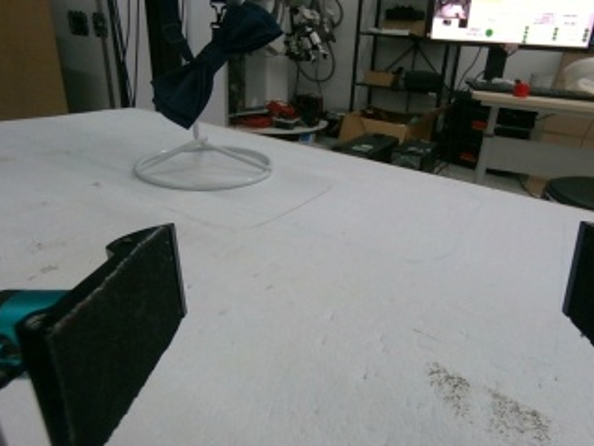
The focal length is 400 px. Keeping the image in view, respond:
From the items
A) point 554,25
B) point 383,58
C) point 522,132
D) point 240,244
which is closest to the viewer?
point 240,244

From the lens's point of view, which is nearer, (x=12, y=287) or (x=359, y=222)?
(x=12, y=287)

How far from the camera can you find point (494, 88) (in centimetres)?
139.2

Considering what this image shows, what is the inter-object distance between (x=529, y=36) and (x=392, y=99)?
1.702 meters

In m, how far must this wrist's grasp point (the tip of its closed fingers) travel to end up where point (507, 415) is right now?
0.109

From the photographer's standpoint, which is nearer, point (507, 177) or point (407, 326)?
point (407, 326)

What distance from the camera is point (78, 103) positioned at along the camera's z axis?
231.0 cm

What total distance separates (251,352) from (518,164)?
184.0 centimetres

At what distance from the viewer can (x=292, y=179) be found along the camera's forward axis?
411mm

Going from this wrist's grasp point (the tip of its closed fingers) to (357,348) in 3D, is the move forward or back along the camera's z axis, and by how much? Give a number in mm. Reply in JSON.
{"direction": "forward", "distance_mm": 81}

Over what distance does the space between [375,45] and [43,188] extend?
10.248 feet

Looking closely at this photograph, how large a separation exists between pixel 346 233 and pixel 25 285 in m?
0.201

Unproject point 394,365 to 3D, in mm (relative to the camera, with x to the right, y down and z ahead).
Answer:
(45, 65, 182)

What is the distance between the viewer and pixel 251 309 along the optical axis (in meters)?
0.218

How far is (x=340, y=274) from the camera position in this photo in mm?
252

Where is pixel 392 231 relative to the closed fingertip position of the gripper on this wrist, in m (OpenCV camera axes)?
(0.056, 0.000, 0.198)

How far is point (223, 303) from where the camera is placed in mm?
222

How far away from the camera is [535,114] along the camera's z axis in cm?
234.7

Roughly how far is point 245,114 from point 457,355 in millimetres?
3011

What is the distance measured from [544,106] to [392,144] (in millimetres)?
703

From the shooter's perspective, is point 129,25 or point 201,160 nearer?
point 201,160

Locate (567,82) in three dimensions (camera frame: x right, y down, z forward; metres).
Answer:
(1.057, -0.550, 1.486)

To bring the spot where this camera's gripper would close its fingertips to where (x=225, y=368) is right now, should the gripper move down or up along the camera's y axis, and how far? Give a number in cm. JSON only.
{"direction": "down", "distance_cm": 5.7}

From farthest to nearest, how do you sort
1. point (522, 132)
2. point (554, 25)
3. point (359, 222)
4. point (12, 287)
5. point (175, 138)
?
point (522, 132) → point (554, 25) → point (175, 138) → point (359, 222) → point (12, 287)

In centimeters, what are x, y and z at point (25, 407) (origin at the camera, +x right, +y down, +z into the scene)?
(-10.1, 6.9, 15.9)

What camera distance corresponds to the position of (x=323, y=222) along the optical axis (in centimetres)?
32.1

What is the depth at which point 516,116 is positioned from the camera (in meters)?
2.375
